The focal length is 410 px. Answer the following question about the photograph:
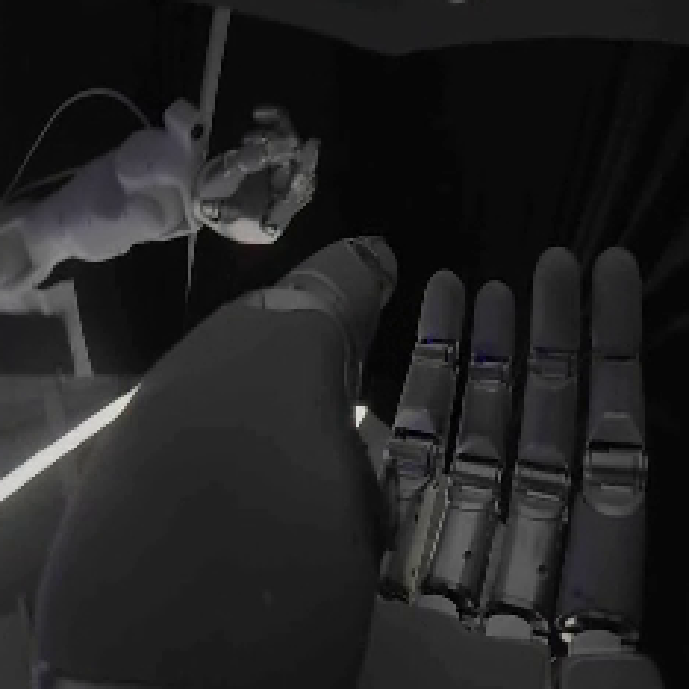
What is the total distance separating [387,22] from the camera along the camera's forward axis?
53.0 centimetres

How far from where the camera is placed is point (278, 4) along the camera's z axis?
535 mm

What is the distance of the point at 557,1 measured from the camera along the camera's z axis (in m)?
0.307

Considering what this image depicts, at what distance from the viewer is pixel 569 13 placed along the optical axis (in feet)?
1.047

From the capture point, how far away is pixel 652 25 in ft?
0.836

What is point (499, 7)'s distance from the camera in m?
0.374

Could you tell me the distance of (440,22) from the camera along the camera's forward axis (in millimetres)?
480
